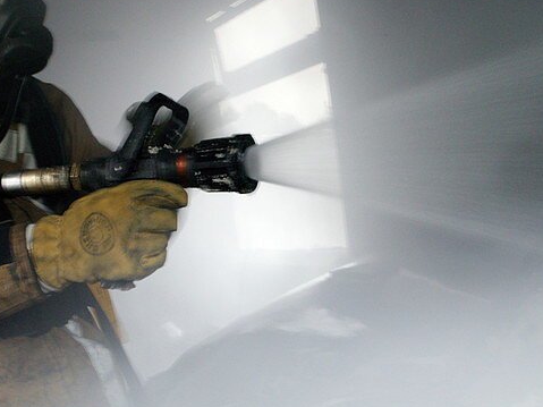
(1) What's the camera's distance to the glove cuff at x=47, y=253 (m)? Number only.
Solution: 0.895
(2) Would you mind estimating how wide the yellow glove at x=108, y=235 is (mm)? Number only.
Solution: 117
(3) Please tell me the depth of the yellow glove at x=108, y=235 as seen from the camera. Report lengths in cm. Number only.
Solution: 89.0
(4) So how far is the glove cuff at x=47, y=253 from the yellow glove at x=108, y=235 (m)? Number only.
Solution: 0.081
